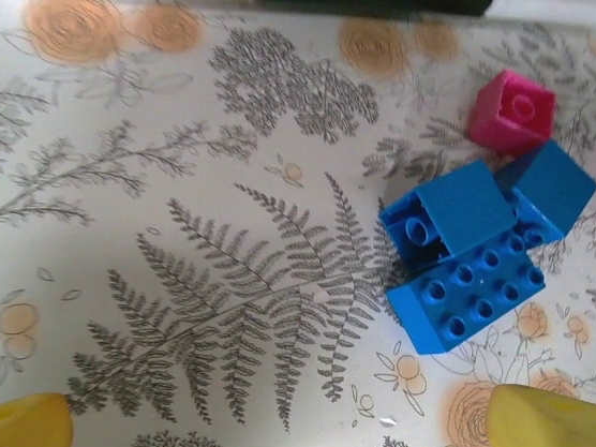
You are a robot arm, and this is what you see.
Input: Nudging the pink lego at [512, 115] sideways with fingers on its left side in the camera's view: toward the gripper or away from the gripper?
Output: away from the gripper
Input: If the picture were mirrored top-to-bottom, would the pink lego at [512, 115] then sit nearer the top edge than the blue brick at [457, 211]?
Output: no
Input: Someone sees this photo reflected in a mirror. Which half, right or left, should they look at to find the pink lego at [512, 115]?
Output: left
